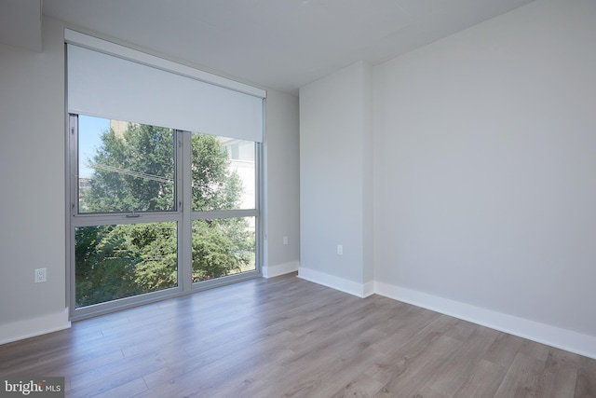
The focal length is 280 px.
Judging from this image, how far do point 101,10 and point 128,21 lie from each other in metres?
0.20

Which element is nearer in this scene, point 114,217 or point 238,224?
point 114,217

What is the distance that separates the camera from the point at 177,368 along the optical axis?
6.29 ft

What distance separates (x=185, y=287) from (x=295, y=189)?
6.80ft

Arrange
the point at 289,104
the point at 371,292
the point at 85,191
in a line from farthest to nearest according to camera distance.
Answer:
the point at 289,104 > the point at 371,292 > the point at 85,191

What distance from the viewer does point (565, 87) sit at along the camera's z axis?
7.11 ft

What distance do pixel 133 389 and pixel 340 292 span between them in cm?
229

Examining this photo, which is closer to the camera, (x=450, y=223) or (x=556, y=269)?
(x=556, y=269)

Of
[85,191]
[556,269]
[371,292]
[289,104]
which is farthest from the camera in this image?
[289,104]

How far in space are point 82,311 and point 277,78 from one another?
11.1 feet

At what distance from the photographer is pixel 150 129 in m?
3.10

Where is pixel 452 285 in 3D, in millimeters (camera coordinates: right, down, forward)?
(1516, 852, 2783)

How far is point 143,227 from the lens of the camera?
309 cm

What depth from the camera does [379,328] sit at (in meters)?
2.50

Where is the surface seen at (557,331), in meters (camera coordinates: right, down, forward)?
(2.01, 1.03, 2.20)

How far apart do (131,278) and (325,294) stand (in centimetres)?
215

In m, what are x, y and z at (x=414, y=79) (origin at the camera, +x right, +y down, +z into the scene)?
(1.26, -1.29, 3.06)

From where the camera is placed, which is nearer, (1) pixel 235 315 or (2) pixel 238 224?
(1) pixel 235 315

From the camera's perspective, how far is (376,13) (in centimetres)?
241

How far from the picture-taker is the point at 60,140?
2.50 meters

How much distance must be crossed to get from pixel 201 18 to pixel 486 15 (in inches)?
97.2

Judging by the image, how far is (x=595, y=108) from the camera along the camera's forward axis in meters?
2.05

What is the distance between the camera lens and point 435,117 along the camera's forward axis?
2.90 metres
